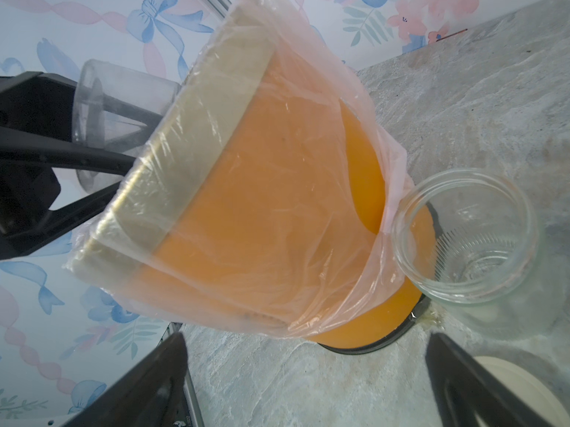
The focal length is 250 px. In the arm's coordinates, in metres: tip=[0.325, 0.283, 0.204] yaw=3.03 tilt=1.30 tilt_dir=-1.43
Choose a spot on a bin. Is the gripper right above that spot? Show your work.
Bin: at (272, 213)
Spot straight below the gripper: (470, 401)
Offset right in the picture ~ -0.017 m
Offset up in the picture ~ 0.063 m
Picture right, in the arm's axes = (cos(yaw), sin(yaw)) = (cos(3.03), sin(3.03)) = (-0.994, 0.111)
Picture up, in the arm's axes = (-sin(yaw), cos(yaw)) = (-0.111, -0.994)
Move = offset right * picture right + offset up * picture up = -0.017 * (-0.994, 0.111) + 0.063 * (-0.111, -0.994) = (0.010, -0.065) m
Goal = tip + move = (0.325, 0.283) + (0.010, -0.065) = (0.335, 0.218) m
Distance to move = sqrt(0.010**2 + (-0.065)**2) = 0.066 m
Lined up (within 0.02 m)? 0.066 >= 0.02, so no
